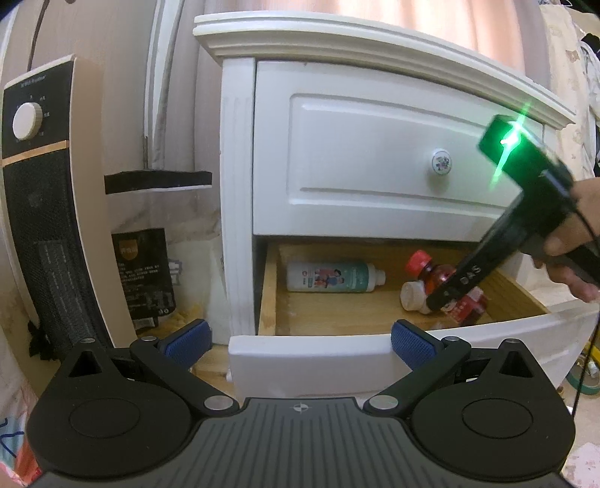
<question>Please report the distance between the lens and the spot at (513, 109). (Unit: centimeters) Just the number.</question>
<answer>25.3</answer>
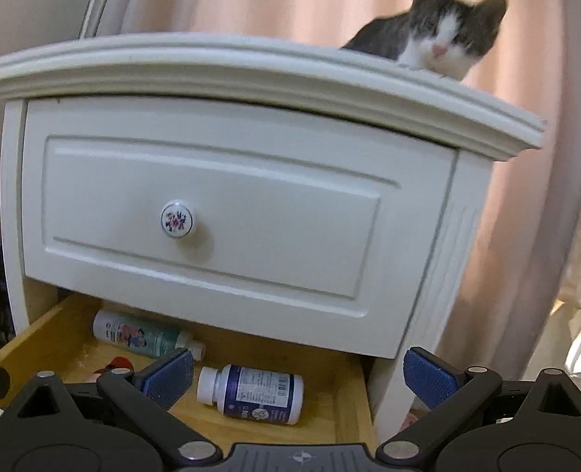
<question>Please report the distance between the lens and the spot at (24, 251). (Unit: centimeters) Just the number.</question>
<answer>29.3</answer>
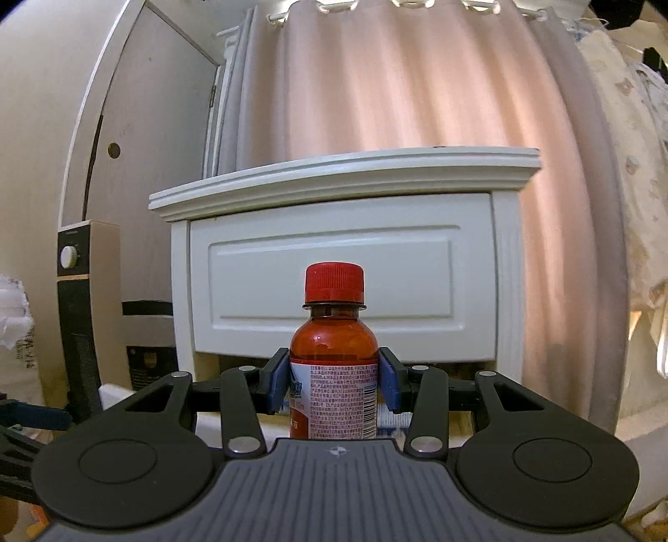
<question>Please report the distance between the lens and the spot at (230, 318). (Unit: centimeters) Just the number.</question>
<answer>39.9</answer>
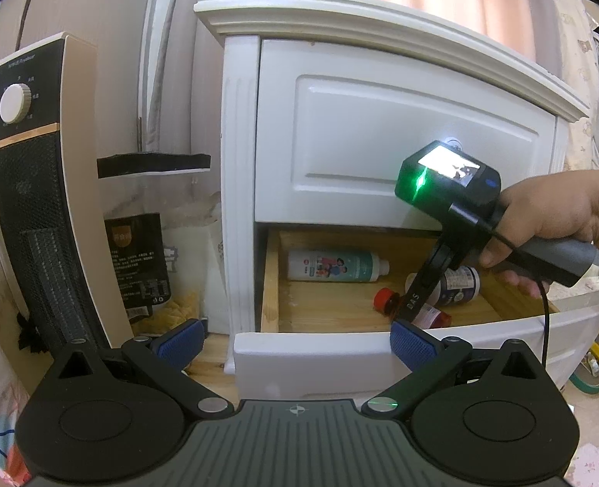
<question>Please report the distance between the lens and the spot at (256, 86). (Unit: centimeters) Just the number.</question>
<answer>24.1</answer>
